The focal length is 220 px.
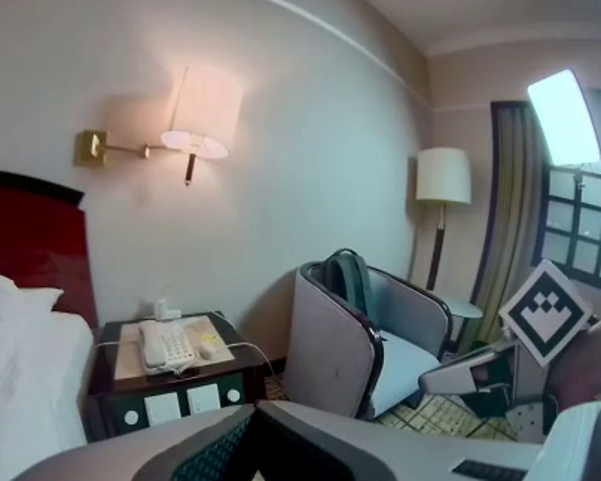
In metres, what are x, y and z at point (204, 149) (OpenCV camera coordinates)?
(-0.339, -0.349, 0.784)

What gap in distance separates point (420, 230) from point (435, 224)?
0.486 feet

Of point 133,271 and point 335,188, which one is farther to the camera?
point 335,188

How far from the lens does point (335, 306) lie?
0.832m

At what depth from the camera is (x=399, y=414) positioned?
40.16 inches

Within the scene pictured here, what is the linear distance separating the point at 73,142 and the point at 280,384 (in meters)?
1.557

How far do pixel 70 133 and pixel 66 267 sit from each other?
506 millimetres

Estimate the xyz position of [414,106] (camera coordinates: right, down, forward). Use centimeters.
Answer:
(102.2, -119.8, 188.7)

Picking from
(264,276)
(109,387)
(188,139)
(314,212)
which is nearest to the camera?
(109,387)

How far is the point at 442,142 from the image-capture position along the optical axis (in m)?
2.082

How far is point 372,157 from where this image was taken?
1561 millimetres

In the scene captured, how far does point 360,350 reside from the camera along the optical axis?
2.307ft

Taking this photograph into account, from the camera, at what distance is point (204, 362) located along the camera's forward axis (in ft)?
1.835

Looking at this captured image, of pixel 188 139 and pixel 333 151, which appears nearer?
pixel 188 139

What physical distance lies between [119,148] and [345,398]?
4.170 ft

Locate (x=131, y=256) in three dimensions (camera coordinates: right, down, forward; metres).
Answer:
(-0.652, 0.039, 0.730)

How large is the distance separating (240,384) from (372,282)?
42.38 inches

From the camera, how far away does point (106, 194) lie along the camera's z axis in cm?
65.7

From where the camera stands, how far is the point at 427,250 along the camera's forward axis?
210.8 centimetres

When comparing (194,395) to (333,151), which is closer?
(194,395)

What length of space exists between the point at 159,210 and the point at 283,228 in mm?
595

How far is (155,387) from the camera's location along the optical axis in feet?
1.370

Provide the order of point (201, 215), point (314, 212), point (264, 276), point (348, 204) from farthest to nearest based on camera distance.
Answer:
1. point (348, 204)
2. point (314, 212)
3. point (264, 276)
4. point (201, 215)
